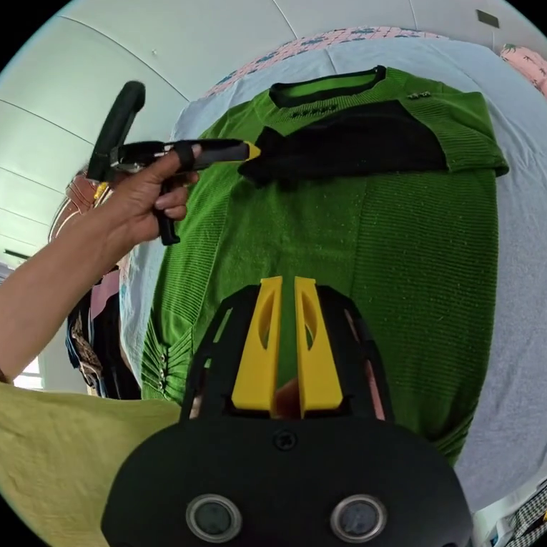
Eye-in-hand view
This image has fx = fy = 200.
i need the depth for the point at (227, 392)
Roughly is fine.
The point at (227, 392) is at a depth of 6 cm.
i need the depth for the point at (128, 265)
Roughly is fine.
The point at (128, 265) is at a depth of 45 cm.
i need the depth for the point at (430, 201)
Roughly is fine.
The point at (430, 201) is at a depth of 16 cm.
i need the depth for the point at (355, 156)
Roughly is fine.
The point at (355, 156) is at a depth of 21 cm.
i need the depth for the point at (246, 180)
Roughly is fine.
The point at (246, 180) is at a depth of 29 cm.
i need the depth for the point at (314, 205)
Roughly is fine.
The point at (314, 205) is at a depth of 22 cm.
Tell me the distance from the viewpoint to the point at (440, 230). Roughly is fine.
The scene depth at the point at (440, 230) is 15 cm.
How far is it from the point at (227, 392) over to the point at (246, 180)? Roughly is fine.
The distance from the point at (227, 392) to the point at (246, 180) is 29 cm.
